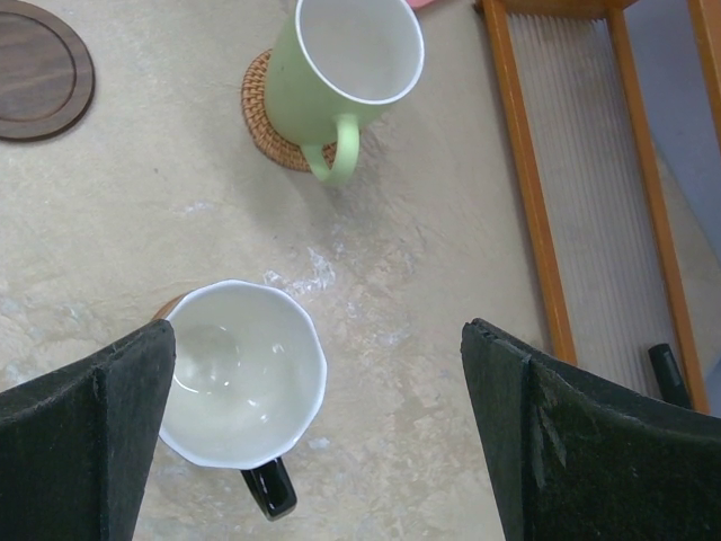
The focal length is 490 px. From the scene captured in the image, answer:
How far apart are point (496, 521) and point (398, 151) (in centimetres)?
31.7

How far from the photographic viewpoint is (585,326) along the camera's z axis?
1.559ft

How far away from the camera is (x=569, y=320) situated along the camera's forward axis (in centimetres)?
46.7

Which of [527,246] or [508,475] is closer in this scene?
[508,475]

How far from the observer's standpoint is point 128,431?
0.108 meters

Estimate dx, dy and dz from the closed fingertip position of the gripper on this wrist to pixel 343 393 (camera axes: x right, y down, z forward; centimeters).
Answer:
(0.0, 7.4, 21.3)

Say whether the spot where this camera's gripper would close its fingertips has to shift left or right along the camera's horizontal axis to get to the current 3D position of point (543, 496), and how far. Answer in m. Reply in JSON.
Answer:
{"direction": "right", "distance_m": 0.049}

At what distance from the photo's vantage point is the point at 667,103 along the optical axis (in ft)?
1.795

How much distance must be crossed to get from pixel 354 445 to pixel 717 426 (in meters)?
0.313

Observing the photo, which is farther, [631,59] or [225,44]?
[631,59]

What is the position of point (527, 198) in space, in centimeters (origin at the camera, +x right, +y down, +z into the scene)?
(14.7, -6.3, 44.6)

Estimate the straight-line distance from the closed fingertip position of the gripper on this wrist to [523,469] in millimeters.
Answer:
68

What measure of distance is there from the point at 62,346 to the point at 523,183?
0.385 meters

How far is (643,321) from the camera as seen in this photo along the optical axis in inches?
20.10

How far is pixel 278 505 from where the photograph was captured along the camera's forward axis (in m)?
0.226

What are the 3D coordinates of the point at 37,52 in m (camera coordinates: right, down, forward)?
(-0.202, -0.137, 0.291)

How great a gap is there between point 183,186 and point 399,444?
249 millimetres

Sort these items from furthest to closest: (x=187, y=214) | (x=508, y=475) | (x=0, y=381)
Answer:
1. (x=187, y=214)
2. (x=0, y=381)
3. (x=508, y=475)

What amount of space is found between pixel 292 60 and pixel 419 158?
0.566ft

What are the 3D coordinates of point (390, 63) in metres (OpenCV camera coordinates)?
(0.018, -0.130, 0.311)

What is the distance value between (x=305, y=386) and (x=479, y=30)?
38.7 centimetres

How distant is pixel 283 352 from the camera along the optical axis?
256mm

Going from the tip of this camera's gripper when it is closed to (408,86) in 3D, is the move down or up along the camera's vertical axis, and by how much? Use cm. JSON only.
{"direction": "up", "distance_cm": 12.4}

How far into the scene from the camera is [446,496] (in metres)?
0.390

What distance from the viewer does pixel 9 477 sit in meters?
0.066

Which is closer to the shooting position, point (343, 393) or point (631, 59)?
point (343, 393)

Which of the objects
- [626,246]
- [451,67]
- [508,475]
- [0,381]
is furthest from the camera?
[626,246]
